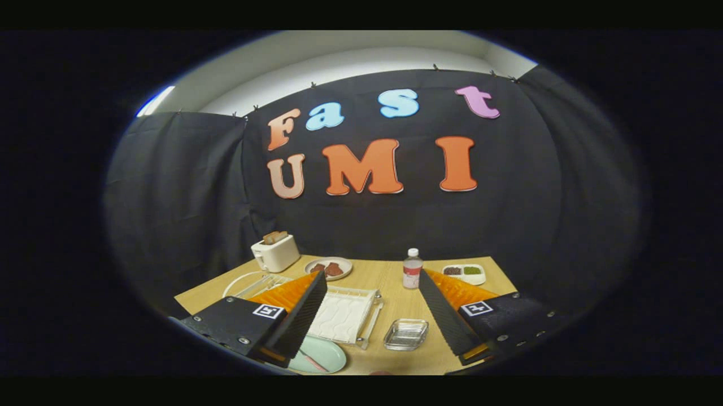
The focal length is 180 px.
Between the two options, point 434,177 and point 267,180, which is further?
point 267,180

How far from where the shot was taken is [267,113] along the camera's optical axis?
2.715 ft

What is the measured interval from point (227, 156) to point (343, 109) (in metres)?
0.798

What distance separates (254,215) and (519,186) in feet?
4.601

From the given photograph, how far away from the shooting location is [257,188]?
958 mm

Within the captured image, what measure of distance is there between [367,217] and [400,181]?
0.223m

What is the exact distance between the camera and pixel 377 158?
0.709 metres

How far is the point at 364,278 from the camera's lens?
0.634 meters

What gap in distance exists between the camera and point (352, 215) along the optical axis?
0.803 meters

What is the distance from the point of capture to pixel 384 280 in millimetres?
615

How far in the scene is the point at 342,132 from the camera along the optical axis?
0.730 meters

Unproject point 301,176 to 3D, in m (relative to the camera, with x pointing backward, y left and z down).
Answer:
(-0.838, 0.312, -0.189)

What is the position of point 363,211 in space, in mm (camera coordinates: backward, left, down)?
(-783, 15, 4)

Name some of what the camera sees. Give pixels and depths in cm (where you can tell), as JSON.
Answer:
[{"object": "clear glass dish", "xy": [405, 334]}, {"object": "plate", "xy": [322, 356]}, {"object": "white dish rack", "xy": [344, 316], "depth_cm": 42.4}, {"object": "tabletop", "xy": [390, 279], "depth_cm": 61.6}, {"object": "bottle", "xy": [412, 269], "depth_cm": 49.5}]

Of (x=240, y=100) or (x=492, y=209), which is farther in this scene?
(x=240, y=100)

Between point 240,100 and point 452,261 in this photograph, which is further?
point 240,100

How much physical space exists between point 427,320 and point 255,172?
45.34 inches

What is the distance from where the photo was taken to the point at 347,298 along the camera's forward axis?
509 mm
